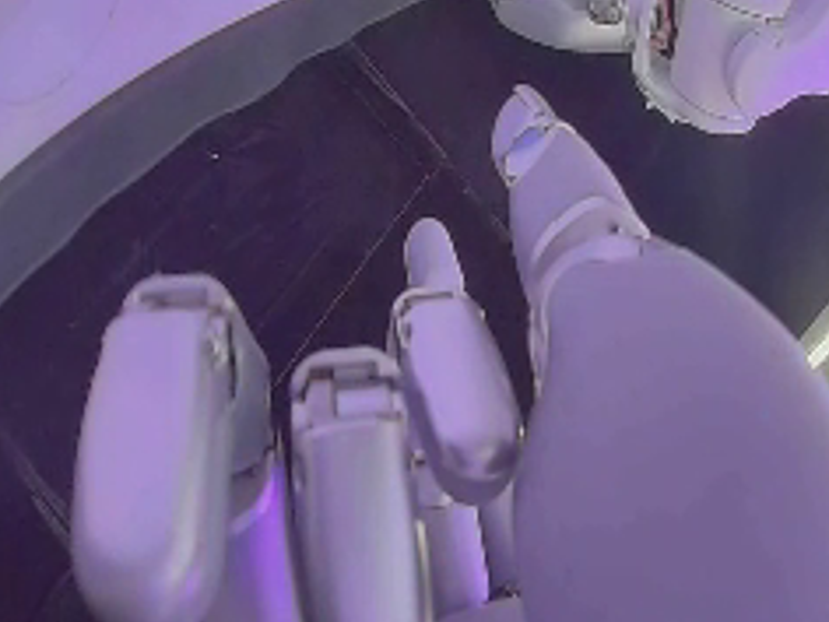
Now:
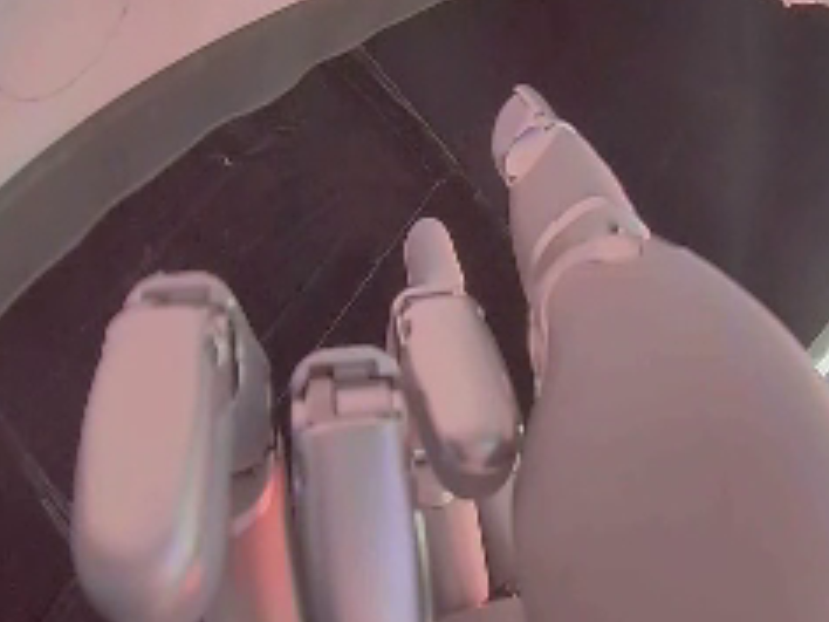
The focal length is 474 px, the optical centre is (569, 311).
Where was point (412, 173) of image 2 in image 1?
[401, 166]
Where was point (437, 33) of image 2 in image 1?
[426, 27]
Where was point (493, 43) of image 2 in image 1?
[482, 37]
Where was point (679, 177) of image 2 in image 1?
[668, 171]
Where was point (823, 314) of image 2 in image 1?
[814, 307]
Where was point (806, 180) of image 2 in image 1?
[795, 175]
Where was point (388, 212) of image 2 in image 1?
[377, 205]
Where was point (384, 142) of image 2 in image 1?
[374, 136]
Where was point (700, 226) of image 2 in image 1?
[690, 220]
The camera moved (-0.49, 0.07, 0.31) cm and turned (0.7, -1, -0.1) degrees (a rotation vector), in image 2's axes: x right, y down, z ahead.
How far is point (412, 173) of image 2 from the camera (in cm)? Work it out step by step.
Match in image 1: (401, 166)
Lens distortion: too large to triangulate
Depth by eye ~ 98.4 cm
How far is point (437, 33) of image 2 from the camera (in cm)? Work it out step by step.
Match in image 1: (426, 27)
Lens distortion: too large to triangulate
Depth by eye ~ 94.3 cm
